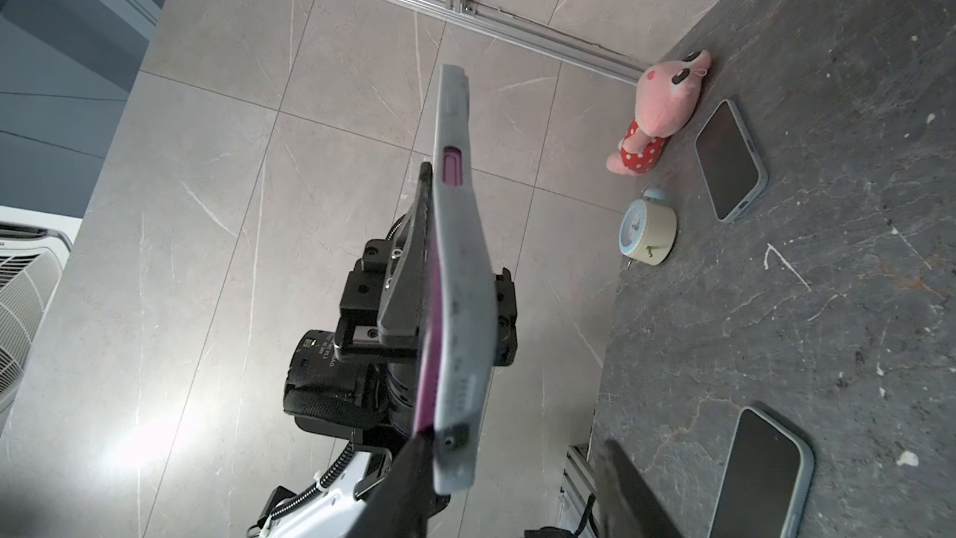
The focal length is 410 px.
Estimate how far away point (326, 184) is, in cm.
75.9
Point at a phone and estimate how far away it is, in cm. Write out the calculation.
Position in the image: (769, 462)
Edges: (720, 492), (802, 512)
Size in the image = √((802 − 720)² + (512 − 492)²) = 84 px
True size ≈ 7.4 cm
Distance = focal length × true size / size in the image = 410 × 7.4 / 84 = 36.1 cm
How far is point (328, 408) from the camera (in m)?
0.27
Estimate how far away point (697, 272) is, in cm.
51.3
